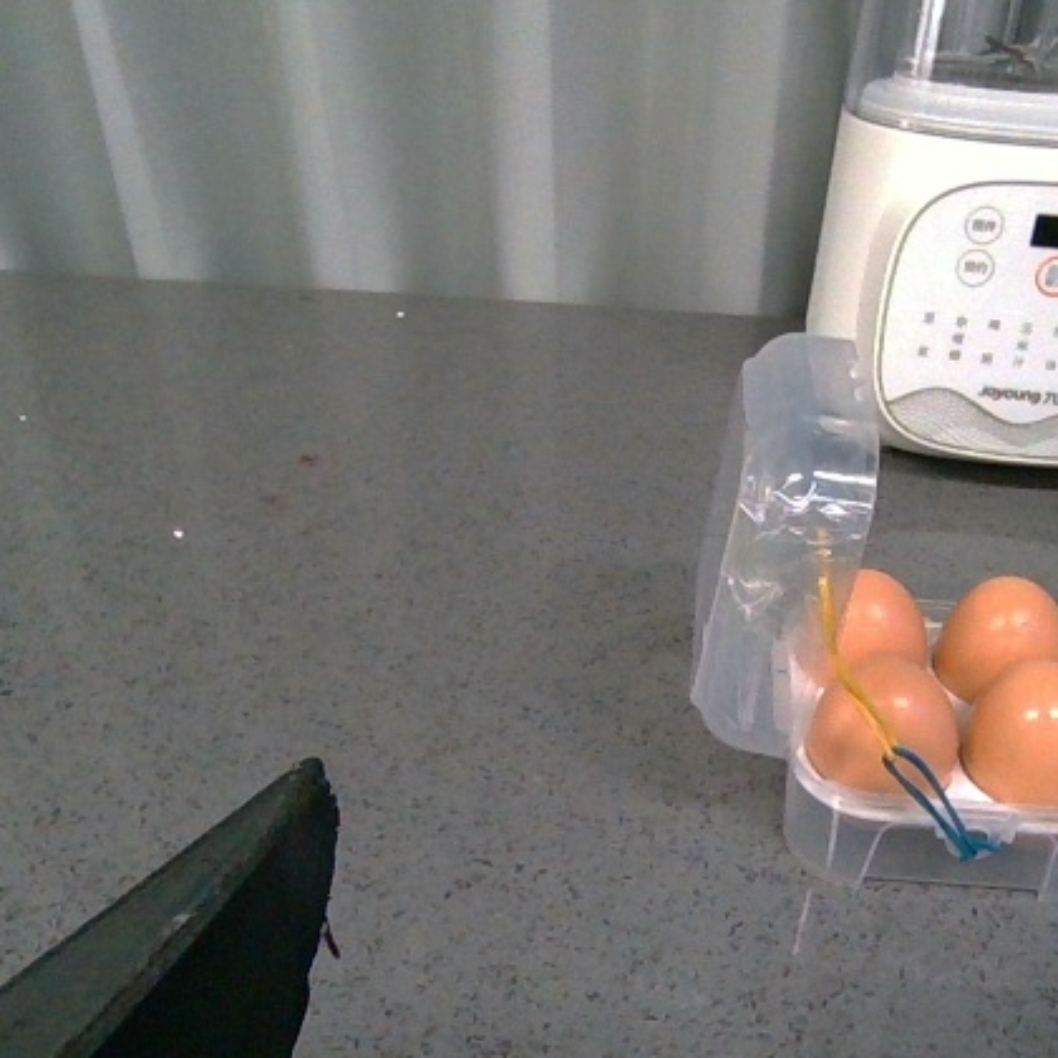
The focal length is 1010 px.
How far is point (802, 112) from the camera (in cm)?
68.2
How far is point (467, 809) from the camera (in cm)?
31.4
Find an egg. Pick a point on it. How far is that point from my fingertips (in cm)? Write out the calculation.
Where the fingertips would meet: pixel (742, 798), depth ≈ 10.2 cm
Egg: pixel (1039, 731), depth ≈ 27.4 cm
Ahead = object depth - fingertip depth = 27.4 - 10.2 = 17.2 cm
Right of the fingertips ≈ 9.6 cm
Down from the fingertips ≈ 1.8 cm
Straight-line distance = sqrt(ahead^2 + right^2 + down^2) = sqrt(17.2^2 + 9.6^2 + 1.8^2) = 19.8 cm
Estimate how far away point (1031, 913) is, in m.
0.291
